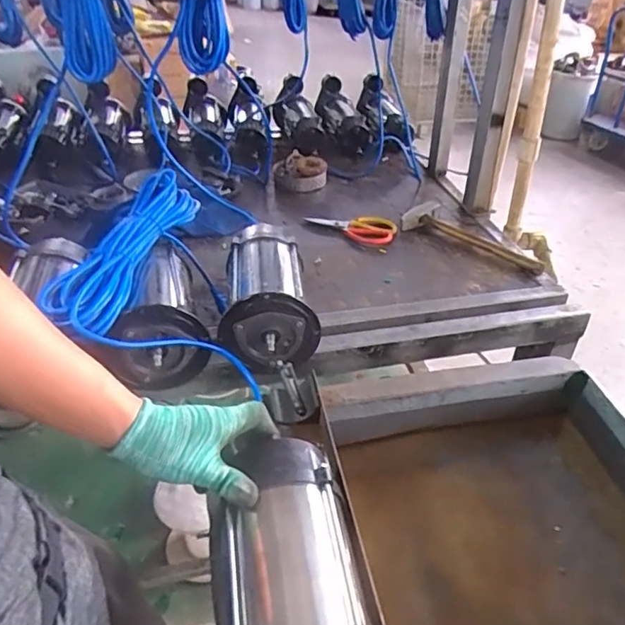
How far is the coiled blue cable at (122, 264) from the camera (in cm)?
79.8
